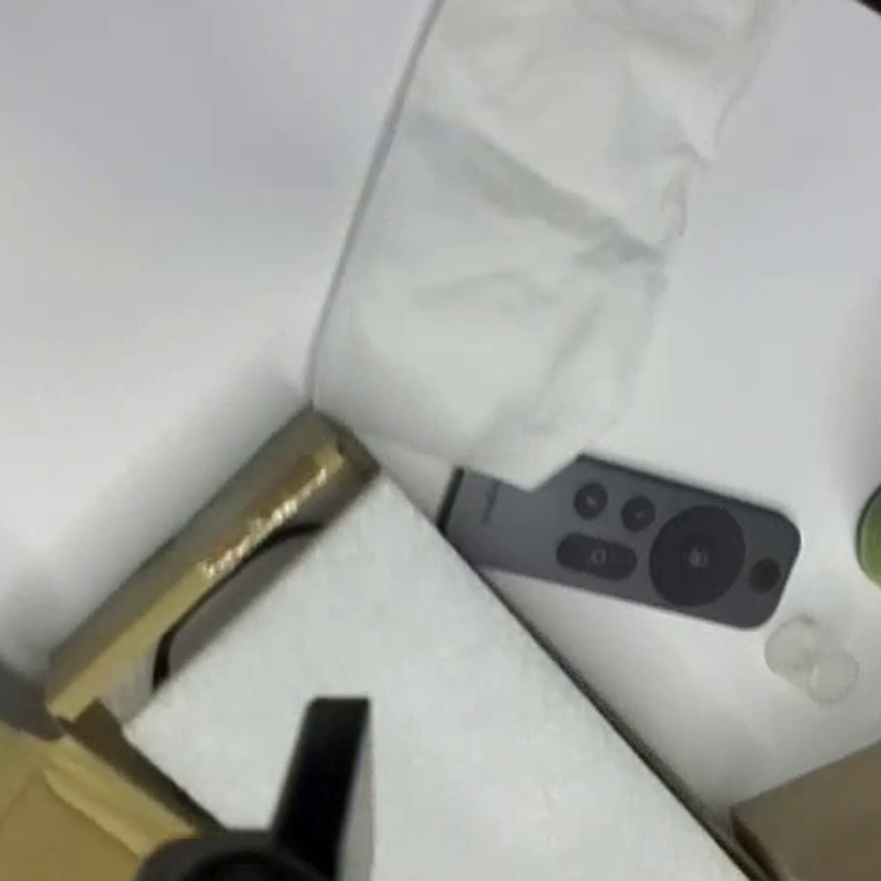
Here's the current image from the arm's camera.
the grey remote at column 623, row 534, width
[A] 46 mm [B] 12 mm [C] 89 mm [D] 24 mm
A

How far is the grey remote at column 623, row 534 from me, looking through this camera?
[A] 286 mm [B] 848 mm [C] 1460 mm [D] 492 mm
D

